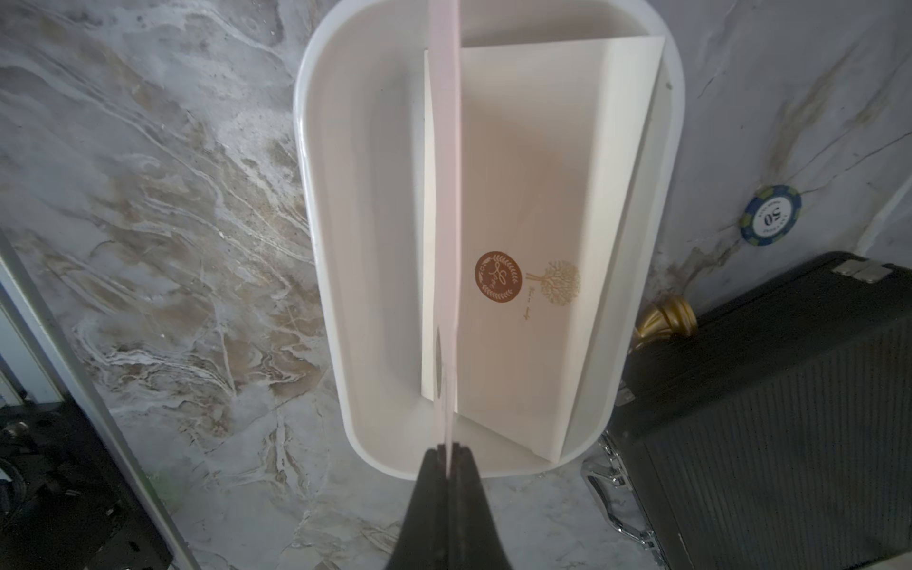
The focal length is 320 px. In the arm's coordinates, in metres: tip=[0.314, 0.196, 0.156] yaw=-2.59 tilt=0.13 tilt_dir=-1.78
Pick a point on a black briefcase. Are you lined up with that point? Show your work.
Black briefcase: at (758, 436)
Where the gripper would land: (434, 286)
Error right in the picture ≈ 0.216 m
Error up in the picture ≈ -0.084 m
Picture right, in the arm's axes = (cos(yaw), sin(yaw)) = (cos(-2.59), sin(-2.59)) = (-0.852, -0.524)
Picture up, in the arm's axes = (-sin(yaw), cos(yaw)) = (0.524, -0.852)
Move = error right · picture right + error up · picture up = 0.216 · (-0.852, -0.524) + (-0.084) · (0.524, -0.852) = (-0.228, -0.042) m
Target = tip + move = (0.314, 0.196) + (-0.228, -0.042) = (0.086, 0.154) m
Distance to move = √((-0.228)² + (-0.042)²) = 0.232 m
Lined up (within 0.02 m)? 0.232 ≥ 0.02, so no
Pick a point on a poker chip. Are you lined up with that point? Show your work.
Poker chip: at (774, 208)
Where the gripper would land: (434, 286)
Error right in the picture ≈ 0.236 m
Error up in the picture ≈ 0.050 m
Picture right, in the arm's axes = (cos(yaw), sin(yaw)) = (cos(-2.59), sin(-2.59)) = (-0.852, -0.524)
Picture up, in the arm's axes = (-sin(yaw), cos(yaw)) = (0.524, -0.852)
Move = error right · picture right + error up · picture up = 0.236 · (-0.852, -0.524) + 0.050 · (0.524, -0.852) = (-0.175, -0.166) m
Target = tip + move = (0.314, 0.196) + (-0.175, -0.166) = (0.139, 0.030) m
Distance to move = √((-0.175)² + (-0.166)²) = 0.241 m
Lined up (within 0.02 m)? 0.241 ≥ 0.02, so no
